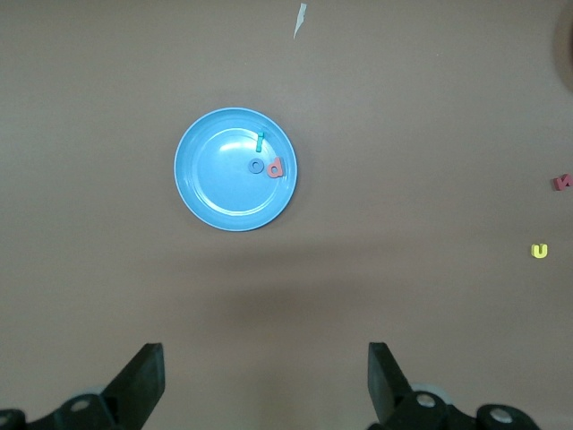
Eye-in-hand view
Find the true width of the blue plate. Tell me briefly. The blue plate is approximately 19.9 centimetres in width.
